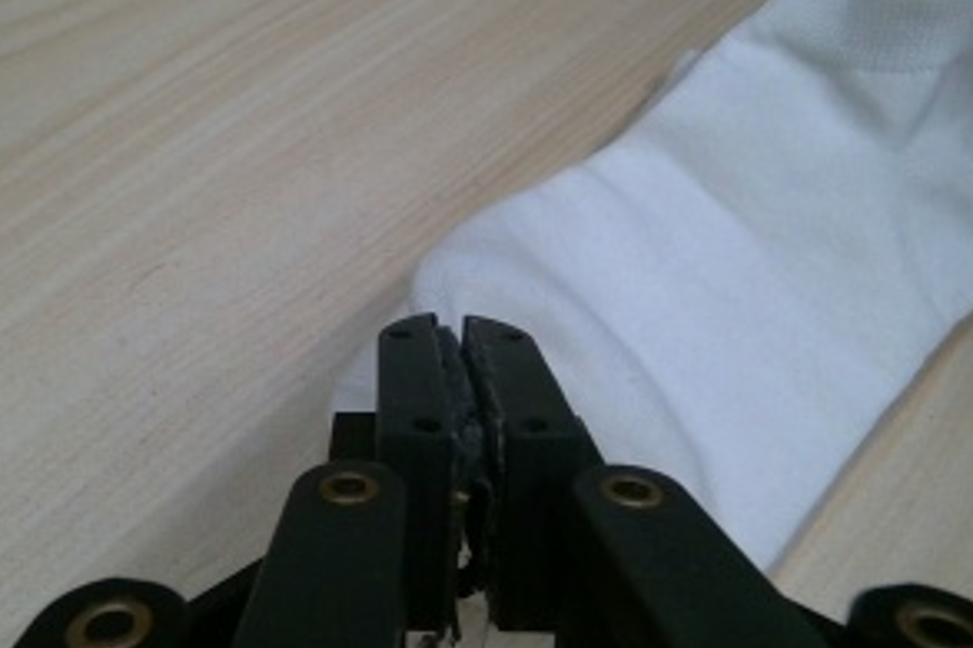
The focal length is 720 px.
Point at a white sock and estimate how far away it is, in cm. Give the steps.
Position in the image: (738, 270)
Edges: (682, 73), (956, 320)
Size in the image = sqrt((956 - 682)^2 + (320 - 73)^2) = 369 px
Physical size ≈ 8.5 cm
Distance = focal length * physical size / size in the image = 720 * 8.5 / 369 = 16.6 cm
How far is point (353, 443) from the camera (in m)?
0.087
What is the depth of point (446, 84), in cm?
18.7
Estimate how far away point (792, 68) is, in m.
0.165
